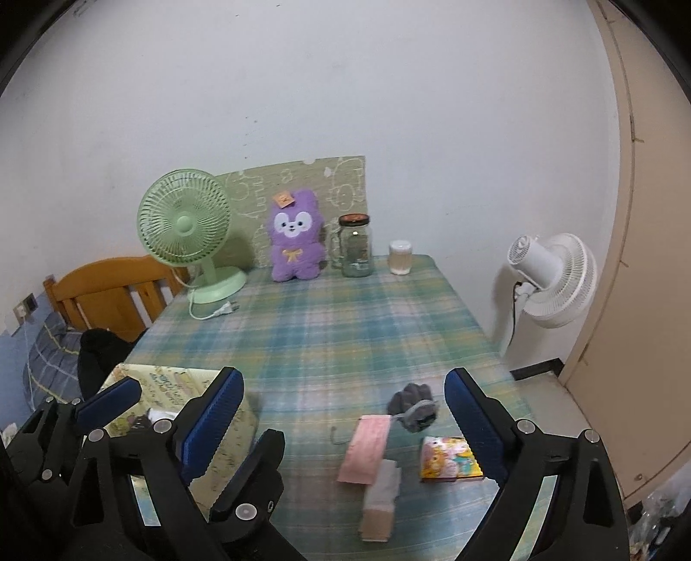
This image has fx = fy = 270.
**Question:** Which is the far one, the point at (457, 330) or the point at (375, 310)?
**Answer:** The point at (375, 310).

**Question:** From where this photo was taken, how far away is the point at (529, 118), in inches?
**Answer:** Approximately 19.7 inches.

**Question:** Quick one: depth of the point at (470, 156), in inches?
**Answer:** Approximately 22.9 inches.

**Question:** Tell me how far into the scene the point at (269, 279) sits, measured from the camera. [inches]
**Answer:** Approximately 25.9 inches.

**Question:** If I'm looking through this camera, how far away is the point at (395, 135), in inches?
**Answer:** Approximately 22.1 inches.

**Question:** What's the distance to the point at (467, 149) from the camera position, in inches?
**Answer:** Approximately 22.6 inches.

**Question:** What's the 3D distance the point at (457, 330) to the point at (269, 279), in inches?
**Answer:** Approximately 18.1 inches.

